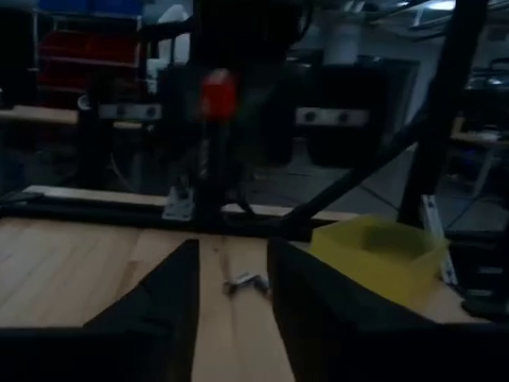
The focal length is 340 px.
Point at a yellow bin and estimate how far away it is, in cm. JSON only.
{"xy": [382, 247], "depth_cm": 58.4}
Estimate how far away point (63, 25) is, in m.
3.48
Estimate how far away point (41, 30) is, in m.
3.49
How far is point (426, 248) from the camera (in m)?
0.53
